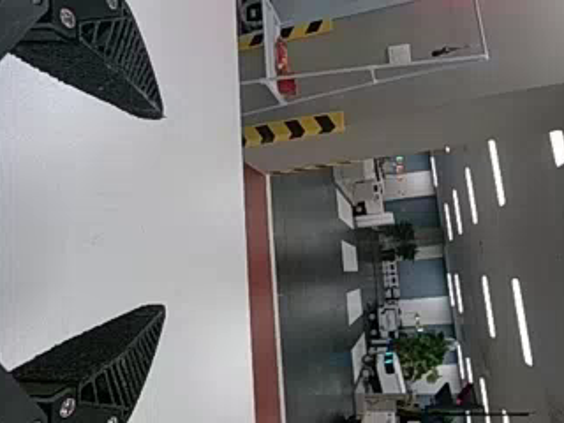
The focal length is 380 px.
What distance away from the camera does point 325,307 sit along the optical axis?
16.110 ft

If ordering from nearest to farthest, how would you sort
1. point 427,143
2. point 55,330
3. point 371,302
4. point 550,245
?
point 55,330 < point 427,143 < point 550,245 < point 371,302

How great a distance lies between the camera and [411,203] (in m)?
9.610

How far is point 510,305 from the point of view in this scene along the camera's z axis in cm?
623.9

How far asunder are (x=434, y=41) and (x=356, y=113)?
1.993 ft

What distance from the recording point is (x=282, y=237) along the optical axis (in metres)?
3.566

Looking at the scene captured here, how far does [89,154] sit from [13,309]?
13.3 centimetres

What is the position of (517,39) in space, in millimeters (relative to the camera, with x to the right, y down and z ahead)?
(1298, -950, 1989)

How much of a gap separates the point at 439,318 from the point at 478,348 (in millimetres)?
1116

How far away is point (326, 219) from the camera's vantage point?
5735 millimetres

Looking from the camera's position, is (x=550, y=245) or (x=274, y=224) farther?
(x=550, y=245)

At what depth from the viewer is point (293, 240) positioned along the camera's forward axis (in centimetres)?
385.4

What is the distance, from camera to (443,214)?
929.4cm

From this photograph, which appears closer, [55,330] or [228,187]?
[55,330]

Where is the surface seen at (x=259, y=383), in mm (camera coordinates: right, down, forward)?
(-145, 1172, 2624)

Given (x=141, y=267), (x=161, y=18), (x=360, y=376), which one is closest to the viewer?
(x=141, y=267)

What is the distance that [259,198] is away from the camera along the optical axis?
10.170 ft

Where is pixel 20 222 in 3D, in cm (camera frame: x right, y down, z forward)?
(-17.2, 0.8, 26.7)

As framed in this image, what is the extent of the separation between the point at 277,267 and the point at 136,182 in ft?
9.762

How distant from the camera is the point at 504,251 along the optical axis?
6.193m

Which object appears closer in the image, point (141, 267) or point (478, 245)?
point (141, 267)

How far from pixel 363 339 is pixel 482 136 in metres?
6.161

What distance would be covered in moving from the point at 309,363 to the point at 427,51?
306.0 cm
